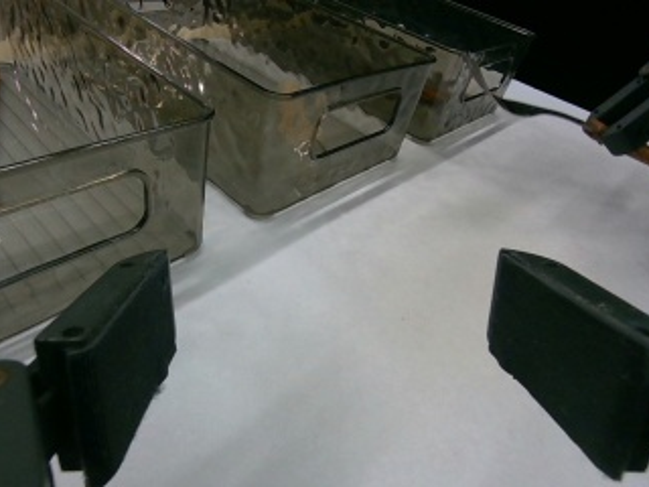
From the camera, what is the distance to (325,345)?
0.651 ft

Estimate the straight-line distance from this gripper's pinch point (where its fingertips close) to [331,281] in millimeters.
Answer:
117

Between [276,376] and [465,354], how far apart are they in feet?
0.303

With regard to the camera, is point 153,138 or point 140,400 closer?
point 140,400

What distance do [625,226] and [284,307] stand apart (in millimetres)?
281

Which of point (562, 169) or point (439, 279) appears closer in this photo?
point (439, 279)

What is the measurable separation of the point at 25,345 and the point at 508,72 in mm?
432

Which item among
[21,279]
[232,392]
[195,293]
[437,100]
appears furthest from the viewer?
[437,100]

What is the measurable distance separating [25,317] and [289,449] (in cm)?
11.3

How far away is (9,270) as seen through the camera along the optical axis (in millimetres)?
176

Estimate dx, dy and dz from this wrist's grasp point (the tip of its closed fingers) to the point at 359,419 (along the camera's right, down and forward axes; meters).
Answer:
(0.012, 0.062, 0.061)

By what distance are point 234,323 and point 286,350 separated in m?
0.027

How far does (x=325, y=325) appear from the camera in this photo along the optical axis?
207mm

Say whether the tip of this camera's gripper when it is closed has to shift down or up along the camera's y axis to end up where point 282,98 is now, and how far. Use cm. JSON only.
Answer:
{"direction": "up", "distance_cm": 7.6}

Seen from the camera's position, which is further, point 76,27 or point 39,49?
point 39,49

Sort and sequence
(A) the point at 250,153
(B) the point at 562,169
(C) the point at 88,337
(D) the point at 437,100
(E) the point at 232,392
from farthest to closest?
(B) the point at 562,169 → (D) the point at 437,100 → (A) the point at 250,153 → (E) the point at 232,392 → (C) the point at 88,337

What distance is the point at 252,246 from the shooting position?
236 mm

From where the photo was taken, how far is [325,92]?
0.738 ft

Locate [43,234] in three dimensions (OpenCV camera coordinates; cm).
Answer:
(-10.8, -0.4, 16.2)

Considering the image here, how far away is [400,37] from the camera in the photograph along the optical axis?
1.131ft

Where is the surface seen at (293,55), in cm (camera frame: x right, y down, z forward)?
(-2.8, -16.3, 38.0)

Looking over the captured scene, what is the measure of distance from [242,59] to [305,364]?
33.9 centimetres

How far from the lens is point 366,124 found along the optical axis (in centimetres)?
34.6

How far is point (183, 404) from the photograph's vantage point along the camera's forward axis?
162 mm

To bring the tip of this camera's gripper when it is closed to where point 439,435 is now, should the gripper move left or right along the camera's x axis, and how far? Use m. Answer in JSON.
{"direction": "right", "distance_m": 0.043}

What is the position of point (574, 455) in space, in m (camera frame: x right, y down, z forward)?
(0.102, 0.087, 0.185)

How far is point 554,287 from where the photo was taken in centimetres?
8.1
